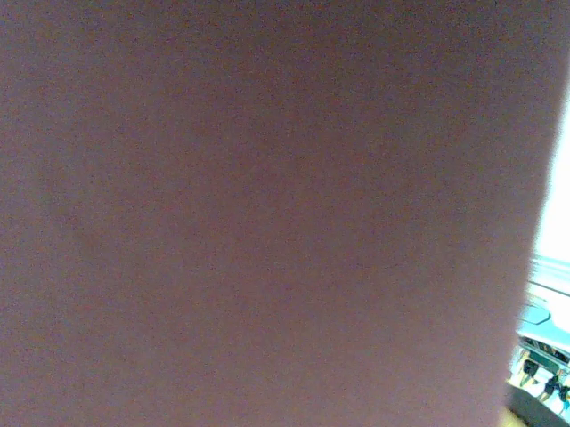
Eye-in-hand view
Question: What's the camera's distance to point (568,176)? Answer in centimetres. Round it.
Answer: 16

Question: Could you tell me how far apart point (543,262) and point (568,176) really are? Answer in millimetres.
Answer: 193

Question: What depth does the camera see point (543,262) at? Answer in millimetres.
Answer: 312

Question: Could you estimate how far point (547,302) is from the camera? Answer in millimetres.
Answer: 373

